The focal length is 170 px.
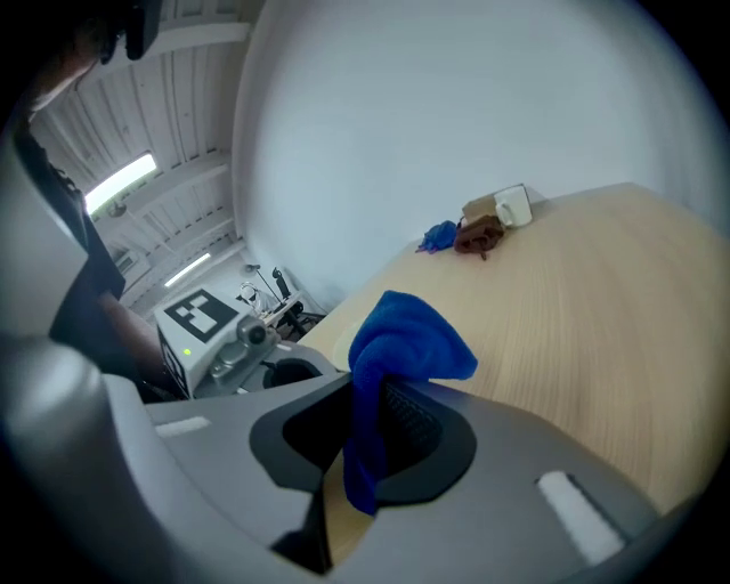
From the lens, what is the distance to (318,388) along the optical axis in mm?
77

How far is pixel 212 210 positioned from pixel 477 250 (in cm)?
489.3

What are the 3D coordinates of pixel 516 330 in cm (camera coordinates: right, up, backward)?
(18.7, -5.2, -17.2)

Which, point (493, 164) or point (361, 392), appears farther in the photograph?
point (493, 164)

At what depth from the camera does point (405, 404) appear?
7.5cm

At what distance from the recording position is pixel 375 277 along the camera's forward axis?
69.1cm

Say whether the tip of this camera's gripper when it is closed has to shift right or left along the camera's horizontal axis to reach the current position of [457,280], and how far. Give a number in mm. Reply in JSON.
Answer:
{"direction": "right", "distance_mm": 206}

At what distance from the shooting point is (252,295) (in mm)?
1572

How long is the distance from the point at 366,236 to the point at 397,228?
26.0 cm

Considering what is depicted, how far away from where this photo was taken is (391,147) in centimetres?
66.5

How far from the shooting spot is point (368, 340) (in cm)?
10.6

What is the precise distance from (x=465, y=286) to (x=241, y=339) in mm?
361

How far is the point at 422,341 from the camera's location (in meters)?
0.10

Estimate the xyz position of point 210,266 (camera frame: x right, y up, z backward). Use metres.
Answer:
(-4.003, 0.583, -3.518)

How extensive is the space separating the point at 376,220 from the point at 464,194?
1.733 ft

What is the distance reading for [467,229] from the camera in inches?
16.05

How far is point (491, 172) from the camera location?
1.592 feet

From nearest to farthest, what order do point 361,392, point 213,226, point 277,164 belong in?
1. point 361,392
2. point 277,164
3. point 213,226

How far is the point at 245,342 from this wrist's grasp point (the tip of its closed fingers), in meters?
0.10

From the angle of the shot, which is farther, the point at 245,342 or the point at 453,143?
the point at 453,143

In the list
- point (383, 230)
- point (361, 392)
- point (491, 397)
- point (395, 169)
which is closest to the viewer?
point (361, 392)

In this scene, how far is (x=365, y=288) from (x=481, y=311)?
0.45 meters

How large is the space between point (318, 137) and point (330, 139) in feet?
0.34

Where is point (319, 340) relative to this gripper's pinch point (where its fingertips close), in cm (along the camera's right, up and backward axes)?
(-12.2, -9.1, -35.4)

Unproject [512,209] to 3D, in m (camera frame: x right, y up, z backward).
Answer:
(0.393, 0.214, -0.355)

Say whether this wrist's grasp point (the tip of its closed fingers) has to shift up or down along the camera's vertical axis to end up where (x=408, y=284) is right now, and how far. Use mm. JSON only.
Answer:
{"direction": "up", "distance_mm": 65}
